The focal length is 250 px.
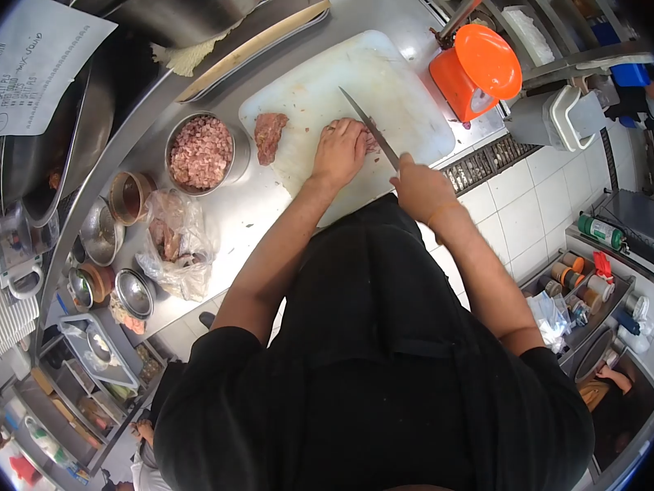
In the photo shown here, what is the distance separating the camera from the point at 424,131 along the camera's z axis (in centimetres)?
47.8

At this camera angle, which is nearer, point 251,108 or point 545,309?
point 251,108

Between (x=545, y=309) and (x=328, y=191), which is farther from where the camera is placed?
(x=545, y=309)

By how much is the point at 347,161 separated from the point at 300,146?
130 millimetres

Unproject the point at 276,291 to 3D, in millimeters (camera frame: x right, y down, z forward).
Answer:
(-74, 68, 359)

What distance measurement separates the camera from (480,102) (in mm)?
448

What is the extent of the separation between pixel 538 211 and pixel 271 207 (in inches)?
72.13

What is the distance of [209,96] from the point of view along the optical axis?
48.2cm

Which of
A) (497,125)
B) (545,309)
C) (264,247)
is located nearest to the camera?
(264,247)

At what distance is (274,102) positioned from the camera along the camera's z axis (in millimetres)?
474

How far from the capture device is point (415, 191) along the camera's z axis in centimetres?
33.7

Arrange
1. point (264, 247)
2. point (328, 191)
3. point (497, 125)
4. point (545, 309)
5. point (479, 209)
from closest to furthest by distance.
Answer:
point (264, 247)
point (328, 191)
point (497, 125)
point (545, 309)
point (479, 209)

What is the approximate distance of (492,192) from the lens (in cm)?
131.7

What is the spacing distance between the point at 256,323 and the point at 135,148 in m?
0.659

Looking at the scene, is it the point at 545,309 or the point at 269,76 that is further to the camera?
the point at 545,309

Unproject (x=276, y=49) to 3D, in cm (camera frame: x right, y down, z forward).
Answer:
(-11.2, -45.6, 44.3)

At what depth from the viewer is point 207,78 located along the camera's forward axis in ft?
1.448

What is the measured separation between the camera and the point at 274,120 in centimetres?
46.4

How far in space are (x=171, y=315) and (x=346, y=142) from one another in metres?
0.743

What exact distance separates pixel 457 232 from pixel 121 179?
785mm

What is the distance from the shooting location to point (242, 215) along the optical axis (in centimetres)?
58.8

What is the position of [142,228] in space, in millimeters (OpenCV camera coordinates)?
(-557, -54, 611)

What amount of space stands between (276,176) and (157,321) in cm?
66.9
